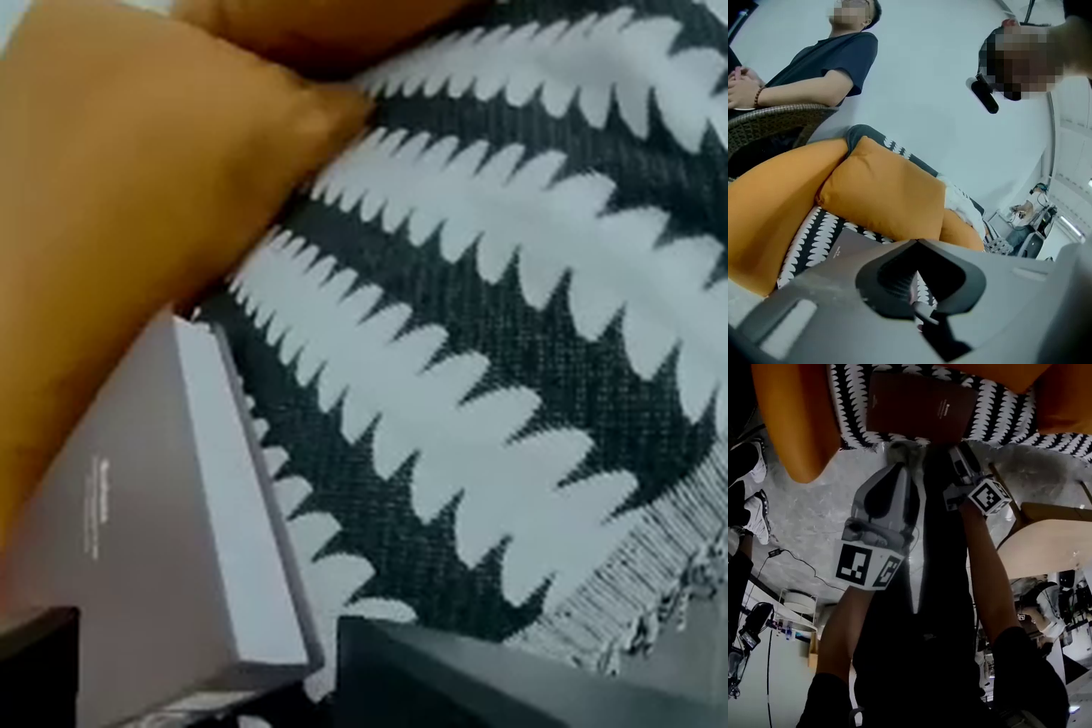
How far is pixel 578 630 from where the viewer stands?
0.290 ft

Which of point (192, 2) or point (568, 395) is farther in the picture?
point (192, 2)

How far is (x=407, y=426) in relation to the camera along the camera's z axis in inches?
5.13

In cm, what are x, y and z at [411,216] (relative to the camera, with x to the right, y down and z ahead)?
(1.8, -5.1, 16.5)

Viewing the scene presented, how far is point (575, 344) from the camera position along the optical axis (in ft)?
0.373

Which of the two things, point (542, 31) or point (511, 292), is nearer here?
point (511, 292)

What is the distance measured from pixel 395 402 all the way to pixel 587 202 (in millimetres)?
75

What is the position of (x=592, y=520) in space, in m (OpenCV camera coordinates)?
(0.050, 0.032, 0.097)

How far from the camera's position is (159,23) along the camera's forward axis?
225mm

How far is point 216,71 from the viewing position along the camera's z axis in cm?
20.4

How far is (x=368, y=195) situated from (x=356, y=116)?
50 mm

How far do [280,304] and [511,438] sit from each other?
113 mm

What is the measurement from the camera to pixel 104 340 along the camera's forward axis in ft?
0.728

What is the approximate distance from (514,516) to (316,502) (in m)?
0.057

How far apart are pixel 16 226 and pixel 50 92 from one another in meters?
0.098

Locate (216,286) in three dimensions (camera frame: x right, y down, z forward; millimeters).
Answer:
(-77, -43, 236)

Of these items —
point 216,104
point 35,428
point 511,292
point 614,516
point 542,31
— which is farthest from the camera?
point 35,428

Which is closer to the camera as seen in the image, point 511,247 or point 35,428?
point 511,247

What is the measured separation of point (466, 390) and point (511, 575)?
1.85 inches

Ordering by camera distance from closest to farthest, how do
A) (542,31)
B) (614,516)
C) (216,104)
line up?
(614,516), (542,31), (216,104)

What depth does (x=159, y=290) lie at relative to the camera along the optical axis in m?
0.218

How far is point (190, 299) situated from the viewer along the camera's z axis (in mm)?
229

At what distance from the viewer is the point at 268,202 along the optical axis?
0.700 ft
